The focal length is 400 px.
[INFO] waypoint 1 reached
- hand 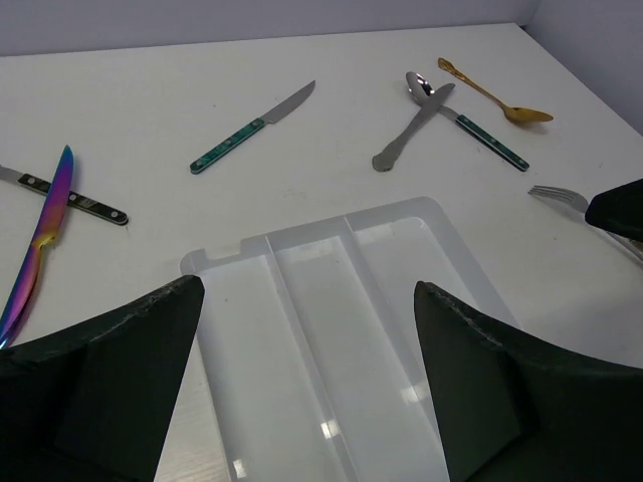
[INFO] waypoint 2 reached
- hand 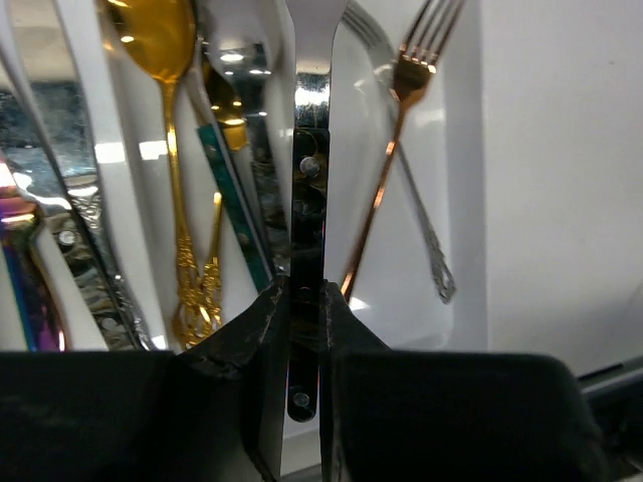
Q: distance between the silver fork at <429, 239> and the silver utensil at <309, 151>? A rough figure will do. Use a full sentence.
The segment joining the silver fork at <429, 239> and the silver utensil at <309, 151> has a length of 15cm.

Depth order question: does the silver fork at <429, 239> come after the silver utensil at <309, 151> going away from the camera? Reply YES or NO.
YES

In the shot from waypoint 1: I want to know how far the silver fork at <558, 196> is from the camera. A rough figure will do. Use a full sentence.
Looking through the camera, the silver fork at <558, 196> is about 48cm away.

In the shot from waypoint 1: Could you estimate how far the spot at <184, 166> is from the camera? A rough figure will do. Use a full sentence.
The spot at <184, 166> lies at roughly 44cm from the camera.

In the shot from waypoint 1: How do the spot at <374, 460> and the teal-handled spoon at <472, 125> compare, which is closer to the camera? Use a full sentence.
For the spot at <374, 460> versus the teal-handled spoon at <472, 125>, closer to the camera is the spot at <374, 460>.

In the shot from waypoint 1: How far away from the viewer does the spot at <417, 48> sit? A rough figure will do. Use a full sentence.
The image puts the spot at <417, 48> at a depth of 65cm.

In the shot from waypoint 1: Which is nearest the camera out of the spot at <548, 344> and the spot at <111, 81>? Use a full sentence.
Between the spot at <111, 81> and the spot at <548, 344>, the nearer to the camera turns out to be the spot at <548, 344>.

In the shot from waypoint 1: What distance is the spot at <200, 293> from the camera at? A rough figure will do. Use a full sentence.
From the lens, the spot at <200, 293> is about 15cm away.

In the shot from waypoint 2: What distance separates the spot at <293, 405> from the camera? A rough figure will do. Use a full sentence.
From where the picture was taken, the spot at <293, 405> is about 14cm away.

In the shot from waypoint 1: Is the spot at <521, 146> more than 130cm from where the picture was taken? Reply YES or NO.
NO

